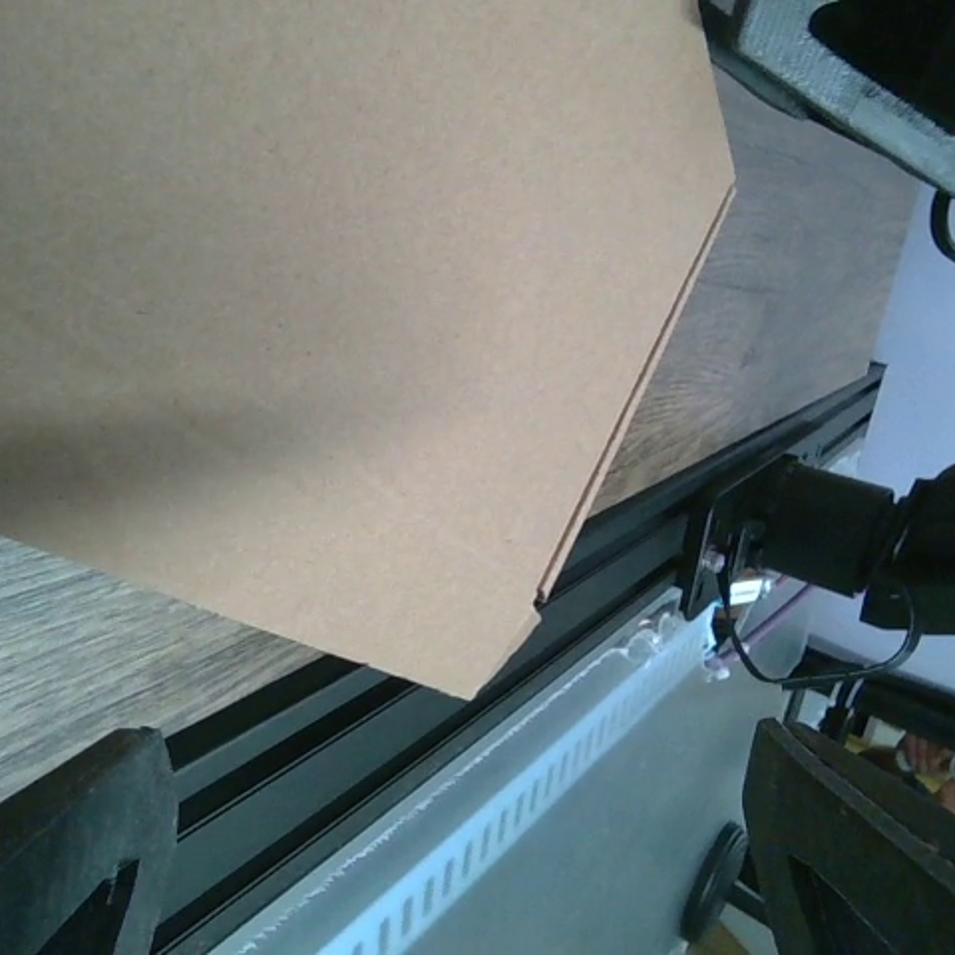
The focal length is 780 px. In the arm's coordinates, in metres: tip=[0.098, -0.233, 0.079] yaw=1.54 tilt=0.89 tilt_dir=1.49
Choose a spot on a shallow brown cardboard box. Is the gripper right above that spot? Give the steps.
Shallow brown cardboard box: at (269, 309)
Going straight down, the gripper lands at: (225, 623)
Gap right in the image ≈ 0.014 m
Gap up in the image ≈ 0.046 m
Image right, in the arm's axes = (cos(yaw), sin(yaw)) = (cos(1.54), sin(1.54)) = (0.031, 1.000)
Image up, in the arm's axes = (-sin(yaw), cos(yaw)) = (-1.000, 0.031)
Move = gap right * image right + gap up * image up = 0.014 * (0.031, 1.000) + 0.046 * (-1.000, 0.031) = (-0.046, 0.015) m
New position = tip + move = (0.098, -0.233) + (-0.046, 0.015) = (0.052, -0.218) m
Length of the move = sqrt((-0.046)^2 + 0.015^2) = 0.048 m
Lined up (within 0.02 m)? 0.048 >= 0.02, so no
